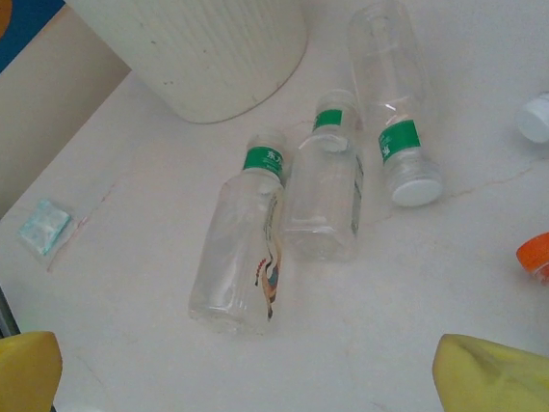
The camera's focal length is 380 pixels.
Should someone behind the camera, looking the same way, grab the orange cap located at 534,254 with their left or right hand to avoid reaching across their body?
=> Right
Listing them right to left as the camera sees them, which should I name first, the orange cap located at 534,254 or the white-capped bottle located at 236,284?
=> The orange cap
